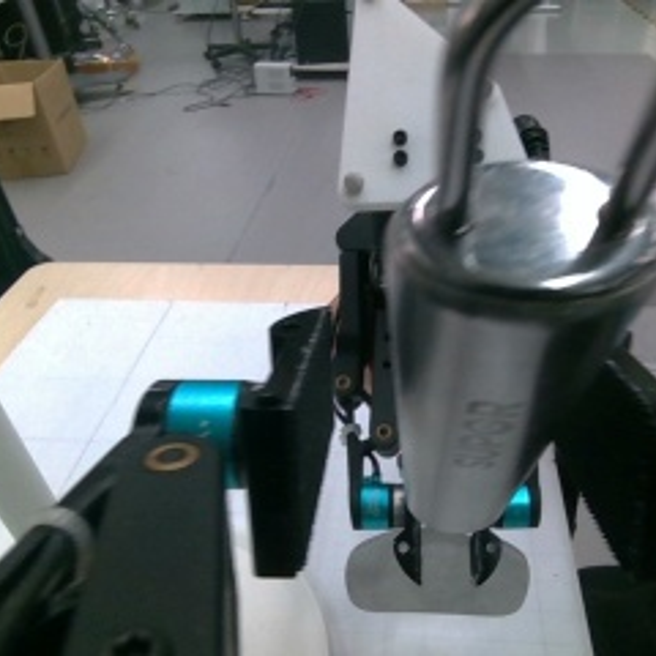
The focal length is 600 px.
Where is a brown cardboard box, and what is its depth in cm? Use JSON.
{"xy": [17, 97], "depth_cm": 208.9}
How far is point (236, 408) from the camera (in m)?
0.082
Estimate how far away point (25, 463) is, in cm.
21.0
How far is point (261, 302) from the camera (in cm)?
63.4
